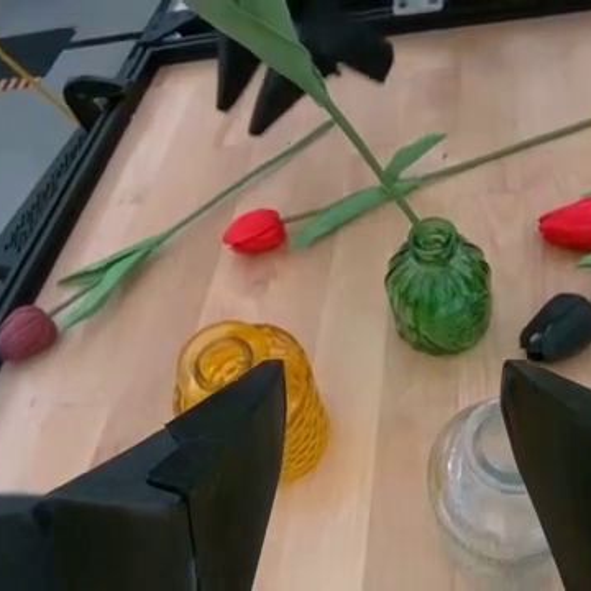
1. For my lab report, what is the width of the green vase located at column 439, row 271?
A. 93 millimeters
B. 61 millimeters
B
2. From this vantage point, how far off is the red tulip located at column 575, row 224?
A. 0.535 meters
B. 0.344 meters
B
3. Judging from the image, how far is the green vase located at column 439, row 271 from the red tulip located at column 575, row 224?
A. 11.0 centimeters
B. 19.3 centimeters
A
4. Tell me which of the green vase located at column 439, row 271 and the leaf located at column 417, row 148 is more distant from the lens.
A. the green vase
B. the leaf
B
